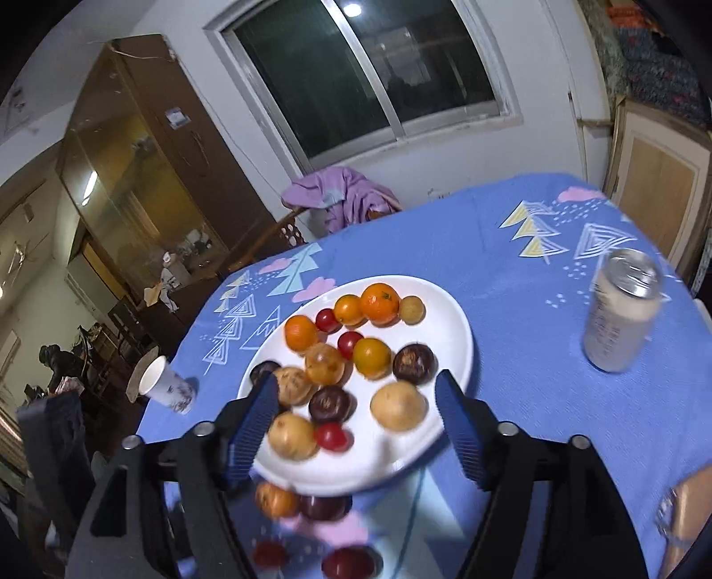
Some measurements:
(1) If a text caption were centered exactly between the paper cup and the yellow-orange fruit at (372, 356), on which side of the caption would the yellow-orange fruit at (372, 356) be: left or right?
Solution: right
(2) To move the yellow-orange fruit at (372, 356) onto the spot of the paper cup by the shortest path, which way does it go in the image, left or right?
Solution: left
